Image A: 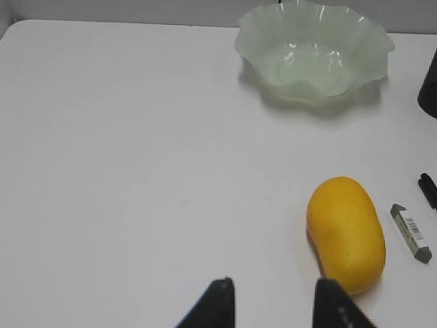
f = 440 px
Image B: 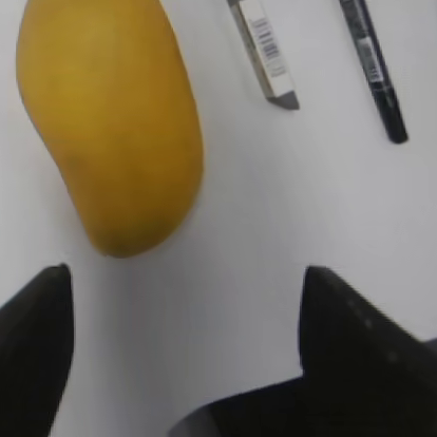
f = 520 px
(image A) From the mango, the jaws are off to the left as seen in the photo.
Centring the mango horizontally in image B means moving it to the right.
